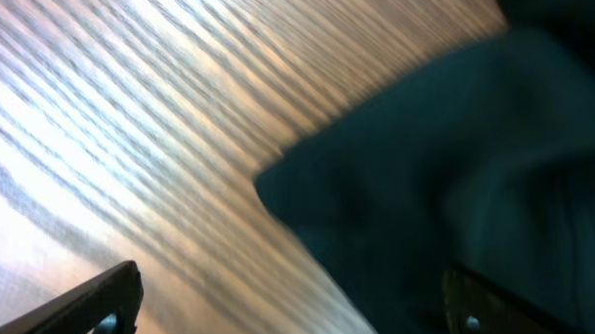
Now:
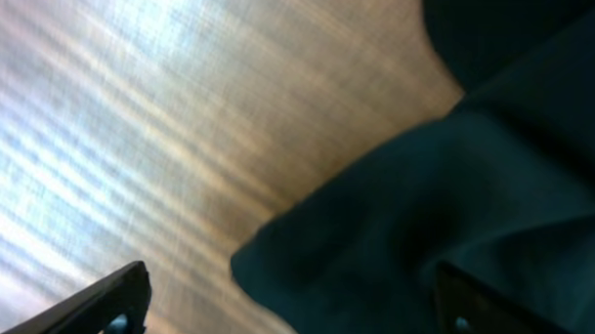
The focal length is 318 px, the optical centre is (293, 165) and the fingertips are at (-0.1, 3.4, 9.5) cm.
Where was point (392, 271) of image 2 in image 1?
[413, 205]
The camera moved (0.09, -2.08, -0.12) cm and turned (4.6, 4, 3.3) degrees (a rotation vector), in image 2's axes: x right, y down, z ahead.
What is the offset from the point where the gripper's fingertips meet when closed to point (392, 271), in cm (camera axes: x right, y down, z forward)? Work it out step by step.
In image 1: (413, 205)
Lens distortion: small
Without the rotation = (413, 205) rotated by (-4.6, -4, -3.3) degrees = (392, 224)
Parallax in y = 224 − 271 = -47 px
Pixels from centre = 224 − 165 = 59 px
Depth = (focal length × move down − pixels from centre × move ahead) ÷ parallax = (318 × (-2.08) − 59 × (-0.12)) ÷ (-47) = (-661.44 − (-7.08)) ÷ (-47) = -654.36 ÷ (-47) = 13.9 cm
Right of the camera = (x − centre x) × depth ÷ focal length = (392 − 293) × 13.9 ÷ 318 = 4.3 cm
Down from the camera = (y − centre y) × depth ÷ focal length = (271 − 165) × 13.9 ÷ 318 = 4.6 cm
From the fingertips = (right, down, depth) − fingertips = (4.3, 4.6, 13.9) − (-0.1, 3.4, 9.5) = (4.4, 1.2, 4.4) cm
If I closed now, would that point be between the fingertips? no
